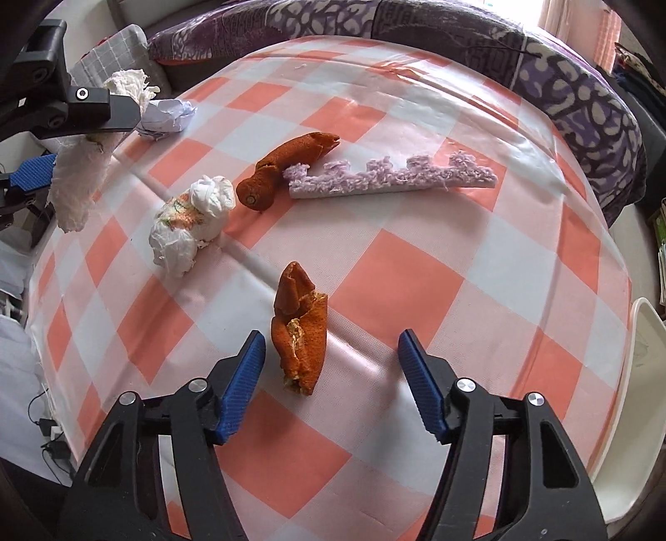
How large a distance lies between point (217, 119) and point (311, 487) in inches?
12.33

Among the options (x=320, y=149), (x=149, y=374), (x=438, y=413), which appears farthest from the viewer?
(x=320, y=149)

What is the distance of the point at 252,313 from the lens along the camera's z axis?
133 millimetres

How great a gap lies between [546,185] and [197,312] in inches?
10.67

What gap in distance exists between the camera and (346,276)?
0.14 metres

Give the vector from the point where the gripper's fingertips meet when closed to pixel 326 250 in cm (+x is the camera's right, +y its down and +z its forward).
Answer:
(-0.5, -4.9, 1.5)

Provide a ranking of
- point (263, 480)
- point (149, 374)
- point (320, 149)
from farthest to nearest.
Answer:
1. point (320, 149)
2. point (149, 374)
3. point (263, 480)

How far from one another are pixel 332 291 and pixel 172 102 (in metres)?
0.26

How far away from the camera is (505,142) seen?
0.545 ft

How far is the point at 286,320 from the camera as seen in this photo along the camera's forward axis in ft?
0.36

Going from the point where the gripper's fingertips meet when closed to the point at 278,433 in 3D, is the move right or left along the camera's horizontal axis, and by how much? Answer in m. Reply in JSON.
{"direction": "left", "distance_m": 0.028}

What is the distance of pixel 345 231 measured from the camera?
0.15m

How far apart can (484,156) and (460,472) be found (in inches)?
8.21

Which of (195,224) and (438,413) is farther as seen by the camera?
(195,224)

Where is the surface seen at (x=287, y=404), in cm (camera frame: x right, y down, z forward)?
(-2.2, 6.5, 11.3)

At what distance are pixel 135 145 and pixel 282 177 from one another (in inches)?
9.89

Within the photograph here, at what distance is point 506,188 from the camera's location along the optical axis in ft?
0.50

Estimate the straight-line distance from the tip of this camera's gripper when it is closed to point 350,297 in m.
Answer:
0.03

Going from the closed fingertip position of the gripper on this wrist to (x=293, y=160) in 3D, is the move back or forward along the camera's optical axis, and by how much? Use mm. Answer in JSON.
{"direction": "forward", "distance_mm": 27}

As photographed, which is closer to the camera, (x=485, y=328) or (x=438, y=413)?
(x=438, y=413)

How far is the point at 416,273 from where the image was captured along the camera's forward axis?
5.31 inches

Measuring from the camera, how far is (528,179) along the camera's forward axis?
152 mm

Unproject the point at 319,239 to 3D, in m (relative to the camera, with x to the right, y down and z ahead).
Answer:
(-0.008, -0.018, 0.148)

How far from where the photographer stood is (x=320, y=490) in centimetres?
9.3

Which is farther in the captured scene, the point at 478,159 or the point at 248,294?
the point at 478,159

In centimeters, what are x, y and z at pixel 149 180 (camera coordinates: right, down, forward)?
(-17.7, -8.8, 18.9)

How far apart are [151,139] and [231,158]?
0.15 m
